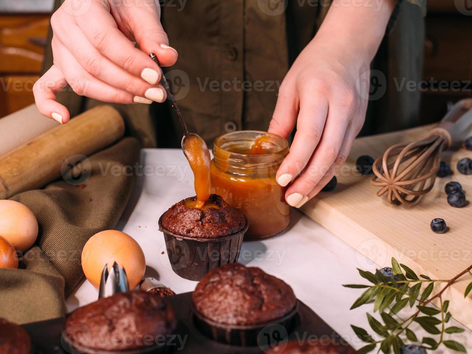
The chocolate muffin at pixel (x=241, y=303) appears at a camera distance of 19.5 in.
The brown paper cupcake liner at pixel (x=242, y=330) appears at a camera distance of 19.2 in.
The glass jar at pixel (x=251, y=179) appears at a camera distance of 25.5 in.
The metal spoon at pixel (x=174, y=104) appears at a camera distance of 23.5 in.
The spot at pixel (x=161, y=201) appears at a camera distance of 29.2 in.
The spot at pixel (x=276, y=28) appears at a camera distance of 31.5 in.
